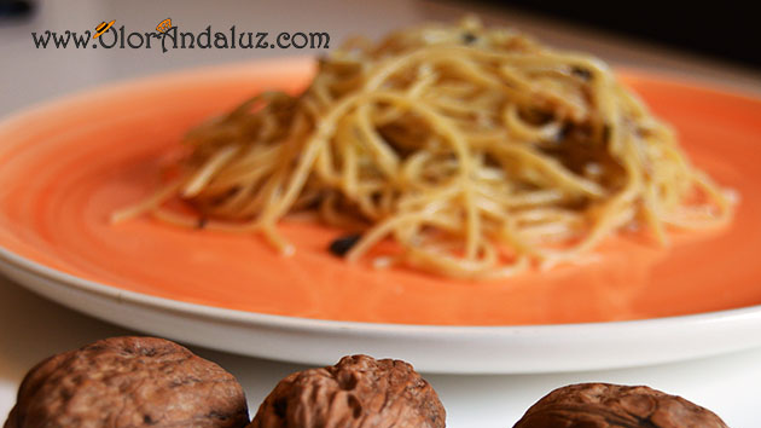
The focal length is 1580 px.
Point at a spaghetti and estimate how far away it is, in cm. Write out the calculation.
Location: (448, 155)
Opposite edges: (120, 213), (728, 194)
Apparent span = sqrt((728 - 120)^2 + (213 - 194)^2) = 608 px
True span ≈ 16.5 cm
Depth = focal length * true span / apparent span = 1580 * 16.5 / 608 = 42.9 cm
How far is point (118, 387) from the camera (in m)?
0.26
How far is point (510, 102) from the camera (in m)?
0.44
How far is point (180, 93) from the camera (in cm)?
52.0
